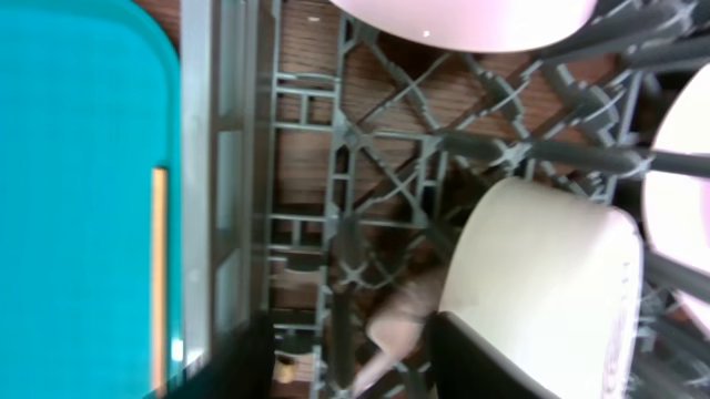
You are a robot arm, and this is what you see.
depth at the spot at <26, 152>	21cm.
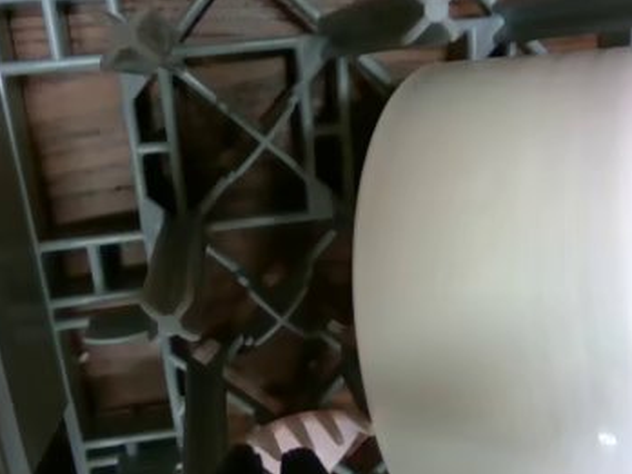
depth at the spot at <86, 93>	18cm.
